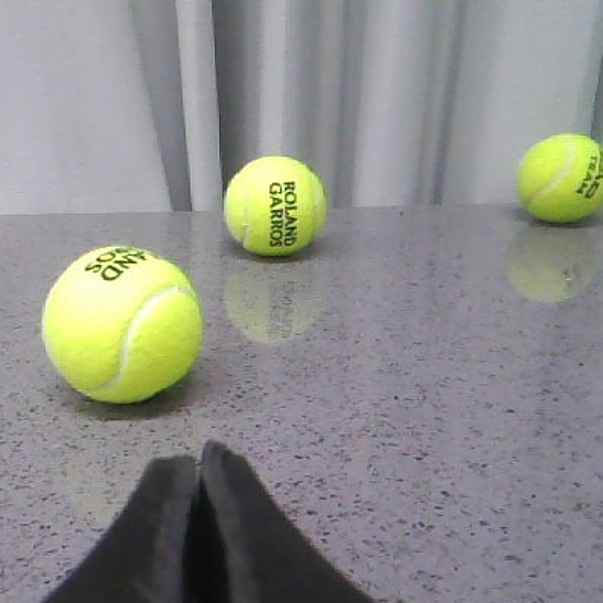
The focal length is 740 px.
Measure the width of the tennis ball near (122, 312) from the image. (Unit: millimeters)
67
